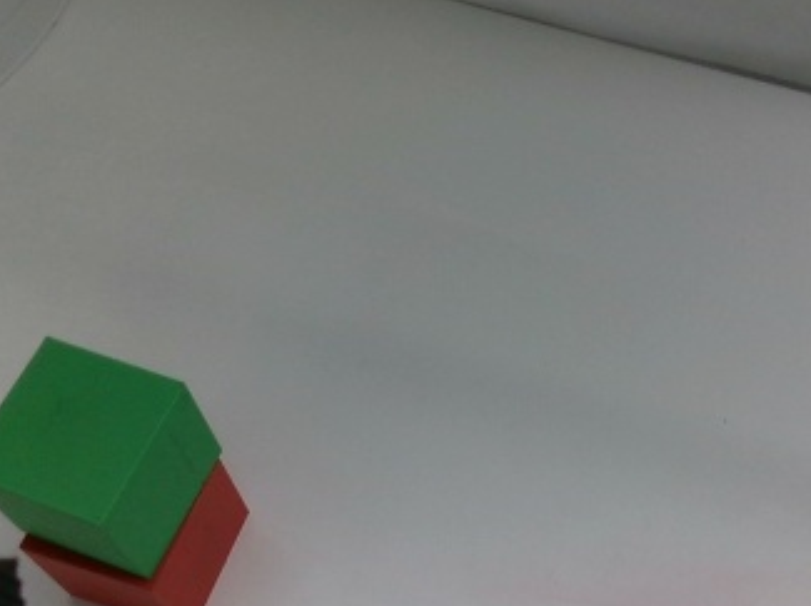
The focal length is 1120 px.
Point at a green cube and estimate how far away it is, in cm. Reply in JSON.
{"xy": [98, 450], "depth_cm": 33.4}
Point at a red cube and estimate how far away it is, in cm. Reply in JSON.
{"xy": [163, 599], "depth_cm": 38.2}
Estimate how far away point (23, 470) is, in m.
0.332
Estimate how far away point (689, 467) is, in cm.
43.8
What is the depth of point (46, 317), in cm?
48.8
